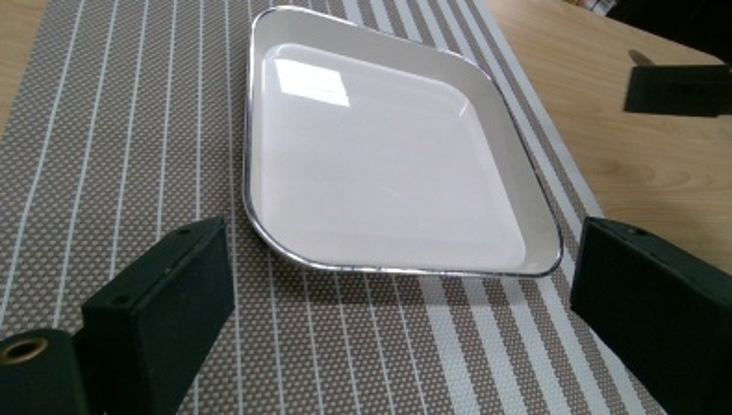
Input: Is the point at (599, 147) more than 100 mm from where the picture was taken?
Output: yep
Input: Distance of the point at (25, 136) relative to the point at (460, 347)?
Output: 18.0 cm
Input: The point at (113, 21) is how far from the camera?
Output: 18.3 cm
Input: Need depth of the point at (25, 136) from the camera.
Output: 14.1 cm
